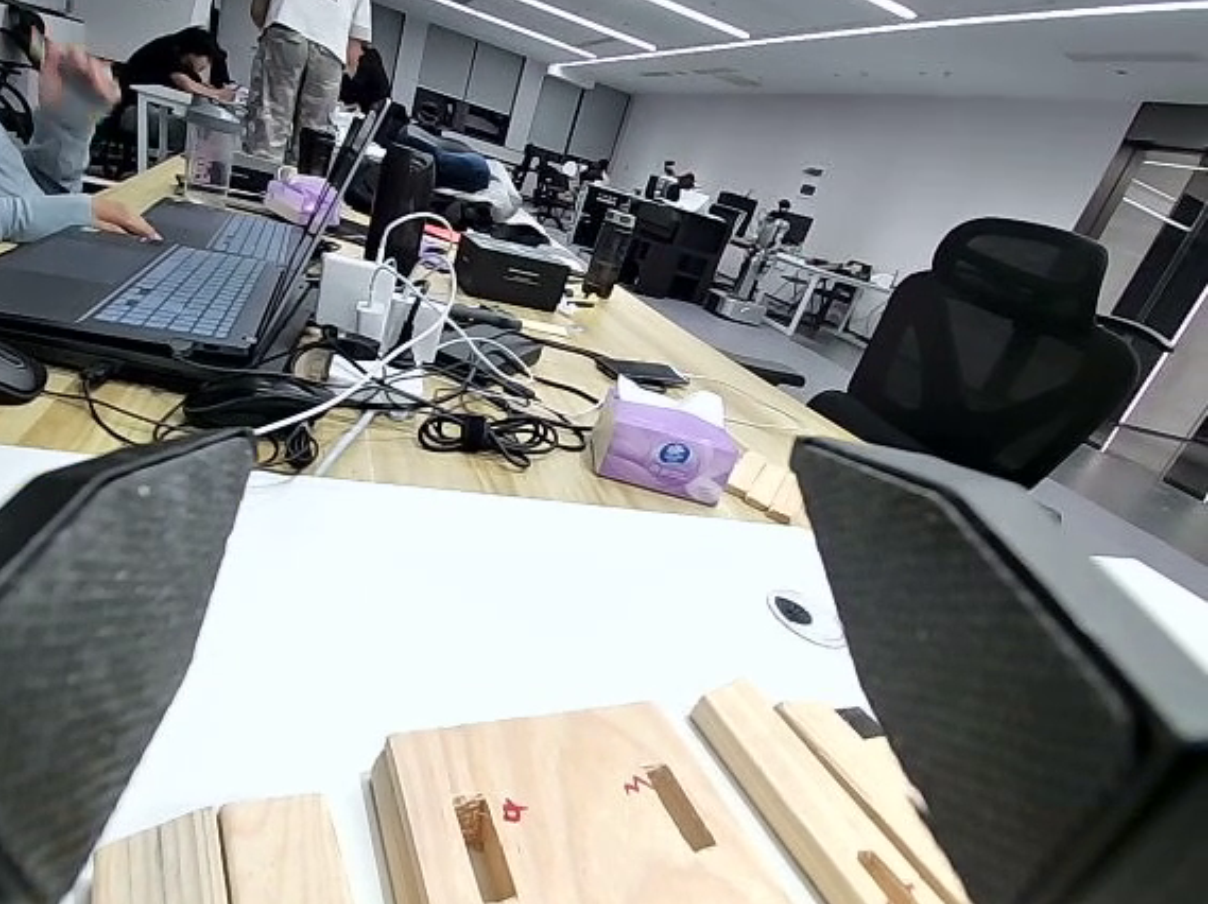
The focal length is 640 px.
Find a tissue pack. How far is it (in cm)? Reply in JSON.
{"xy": [652, 442], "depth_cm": 61.4}
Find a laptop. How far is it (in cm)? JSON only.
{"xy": [211, 293], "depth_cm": 69.9}
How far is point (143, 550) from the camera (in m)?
0.068
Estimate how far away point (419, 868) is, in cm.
22.4
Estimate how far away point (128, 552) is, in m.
0.066
